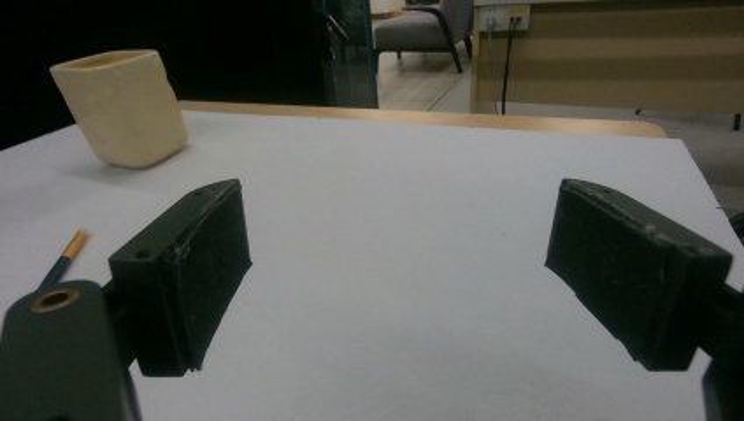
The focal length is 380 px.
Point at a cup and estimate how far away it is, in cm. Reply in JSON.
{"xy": [121, 106], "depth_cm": 38.3}
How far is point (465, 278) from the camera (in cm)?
23.4
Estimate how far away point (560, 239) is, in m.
0.10
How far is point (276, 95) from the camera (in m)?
1.54
